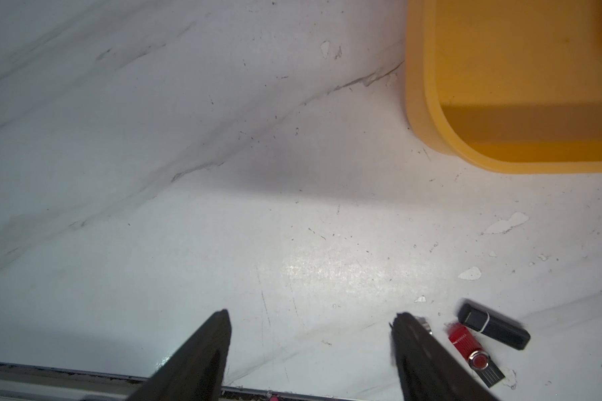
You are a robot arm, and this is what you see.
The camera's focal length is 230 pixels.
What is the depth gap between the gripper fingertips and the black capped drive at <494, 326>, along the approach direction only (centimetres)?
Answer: 5.8
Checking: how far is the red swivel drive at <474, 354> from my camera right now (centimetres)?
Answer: 18.8
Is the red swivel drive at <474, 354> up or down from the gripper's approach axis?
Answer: down
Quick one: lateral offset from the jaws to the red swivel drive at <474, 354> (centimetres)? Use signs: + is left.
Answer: -13.3
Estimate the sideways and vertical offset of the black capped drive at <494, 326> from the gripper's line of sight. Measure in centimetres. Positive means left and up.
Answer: [-14.8, -8.5]
